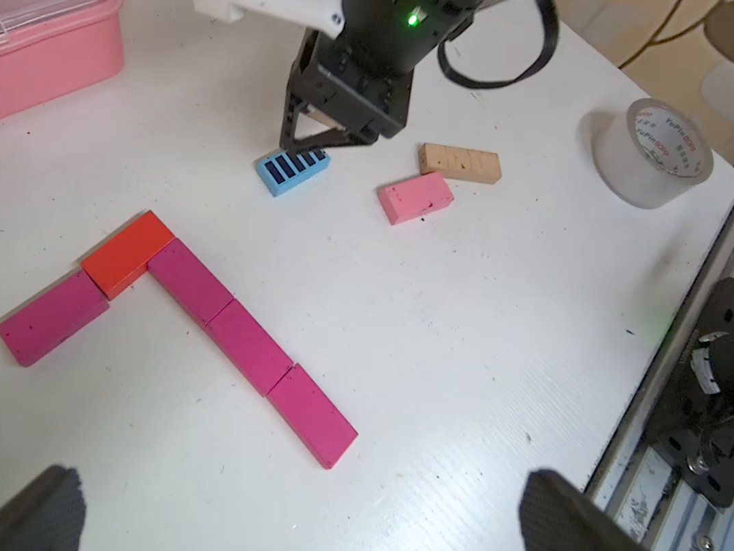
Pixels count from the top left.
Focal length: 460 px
Input: How far must the fingertips go to be at the magenta block seen at 72,304?
Output: 25.2 cm
Input: lateral delta fingertips to the orange block seen at 118,263
Output: left 12.8 cm
Input: find the forward offset of the orange block seen at 118,263 from the fingertips along the gripper's pointing direction
Output: 20.7 cm
